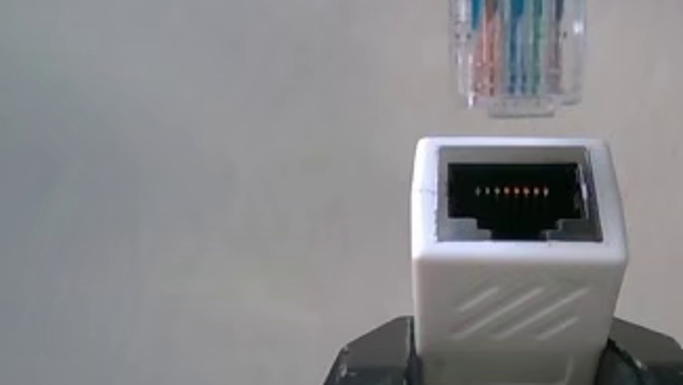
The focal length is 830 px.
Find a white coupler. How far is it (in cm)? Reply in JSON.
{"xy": [515, 295], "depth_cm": 8.3}
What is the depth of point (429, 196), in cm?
8.4
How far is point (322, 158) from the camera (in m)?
0.13
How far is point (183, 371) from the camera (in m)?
0.11
